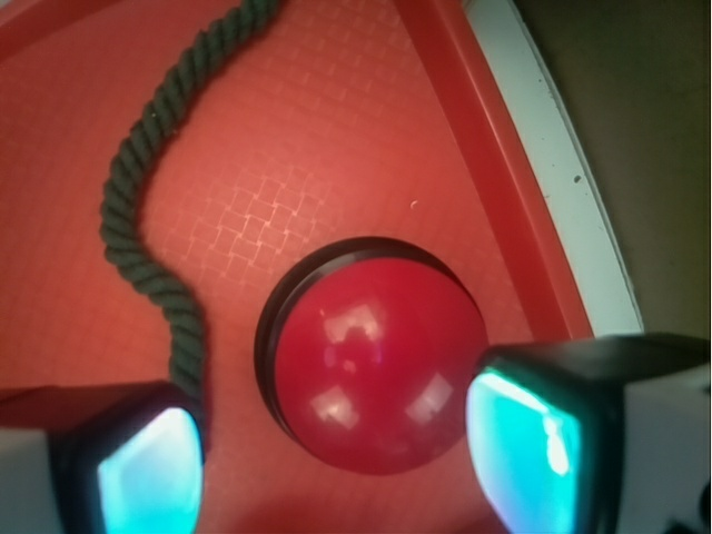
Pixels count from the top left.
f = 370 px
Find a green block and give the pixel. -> No green block in view
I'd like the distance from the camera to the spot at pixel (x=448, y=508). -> Approx. 6.1 inches
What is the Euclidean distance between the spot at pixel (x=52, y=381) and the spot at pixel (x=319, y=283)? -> Approx. 4.5 inches
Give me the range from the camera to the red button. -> Approx. 4.4 inches
